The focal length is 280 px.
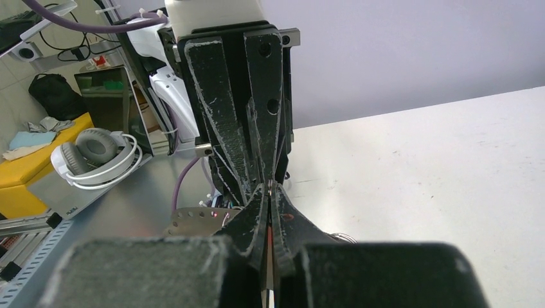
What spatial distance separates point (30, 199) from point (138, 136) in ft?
5.775

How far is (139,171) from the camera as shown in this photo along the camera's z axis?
728 mm

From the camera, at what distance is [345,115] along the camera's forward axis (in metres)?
0.782

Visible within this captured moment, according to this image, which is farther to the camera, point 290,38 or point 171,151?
point 171,151

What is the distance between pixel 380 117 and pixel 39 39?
81.2 centimetres

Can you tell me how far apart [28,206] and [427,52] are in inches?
98.97

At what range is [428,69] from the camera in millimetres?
690

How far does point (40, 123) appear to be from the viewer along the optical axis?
236.9cm

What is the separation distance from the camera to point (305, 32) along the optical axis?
65.0 cm

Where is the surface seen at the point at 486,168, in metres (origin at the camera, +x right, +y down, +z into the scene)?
(0.370, 0.021, 0.477)

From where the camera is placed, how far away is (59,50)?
2.086 feet

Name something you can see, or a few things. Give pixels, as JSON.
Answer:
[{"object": "perforated metal strip", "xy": [193, 221]}]

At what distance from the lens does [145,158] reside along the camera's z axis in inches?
29.13

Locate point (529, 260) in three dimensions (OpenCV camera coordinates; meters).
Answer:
(0.319, 0.130, 0.342)

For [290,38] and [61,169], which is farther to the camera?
[61,169]

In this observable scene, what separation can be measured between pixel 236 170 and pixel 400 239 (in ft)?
1.119

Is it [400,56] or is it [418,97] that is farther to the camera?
[418,97]

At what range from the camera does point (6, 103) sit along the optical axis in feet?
7.188
